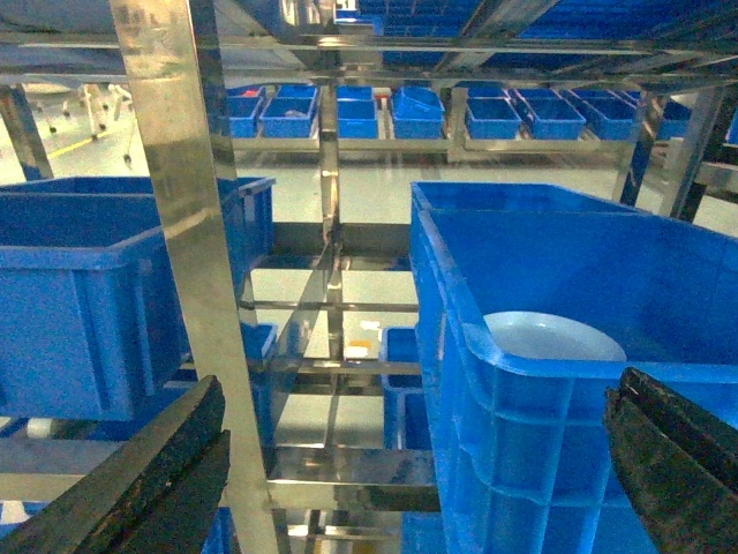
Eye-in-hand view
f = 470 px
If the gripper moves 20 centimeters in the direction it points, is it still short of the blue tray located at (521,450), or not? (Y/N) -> N.
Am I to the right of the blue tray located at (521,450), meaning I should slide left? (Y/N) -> N.
